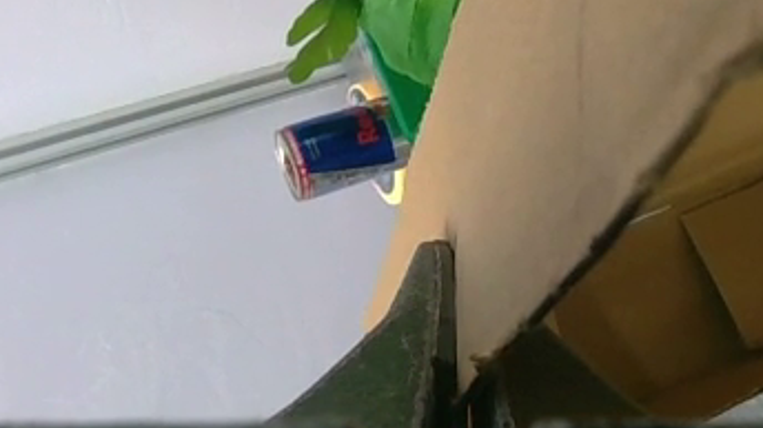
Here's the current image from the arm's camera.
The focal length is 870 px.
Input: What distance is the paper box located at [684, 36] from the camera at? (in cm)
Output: 6.5 centimeters from the camera.
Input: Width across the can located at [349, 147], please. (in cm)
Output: Looks like 4.9 centimeters.
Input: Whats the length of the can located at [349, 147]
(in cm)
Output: Probably 8.1 centimeters.
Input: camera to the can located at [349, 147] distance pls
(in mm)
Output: Approximately 579 millimeters.
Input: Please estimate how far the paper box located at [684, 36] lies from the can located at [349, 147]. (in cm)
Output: Estimated: 52.3 centimeters.
